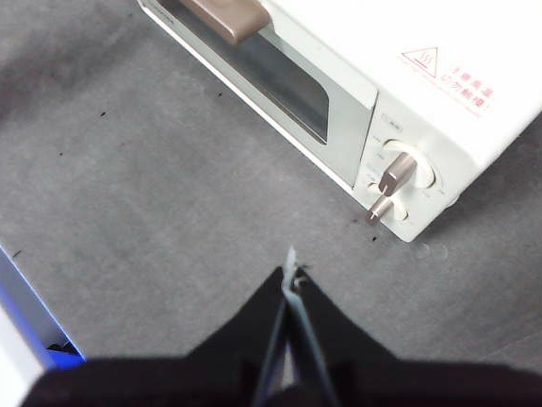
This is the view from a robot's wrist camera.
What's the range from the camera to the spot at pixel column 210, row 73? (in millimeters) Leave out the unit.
445
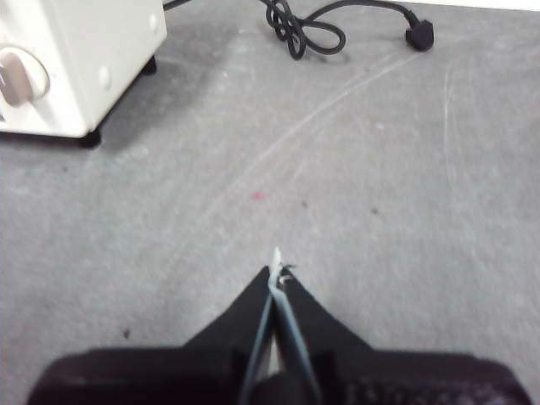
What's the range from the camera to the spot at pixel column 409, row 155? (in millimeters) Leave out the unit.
333
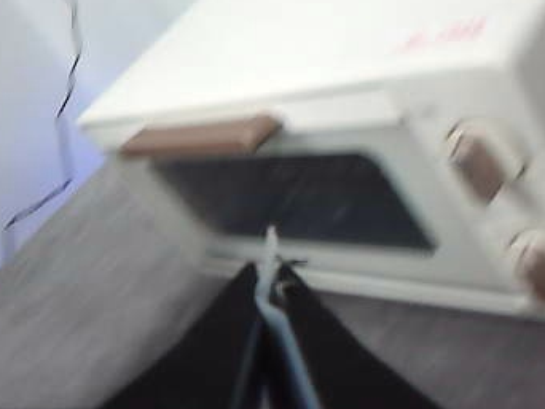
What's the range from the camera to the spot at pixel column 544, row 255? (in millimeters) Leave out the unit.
351
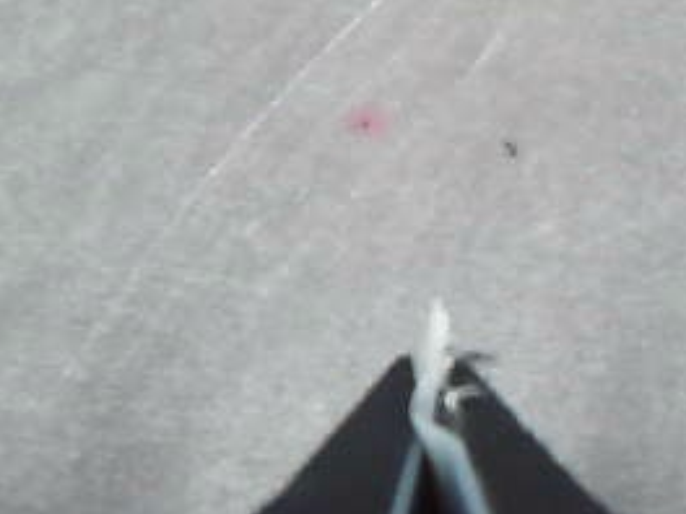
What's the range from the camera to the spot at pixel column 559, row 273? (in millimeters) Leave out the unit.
254
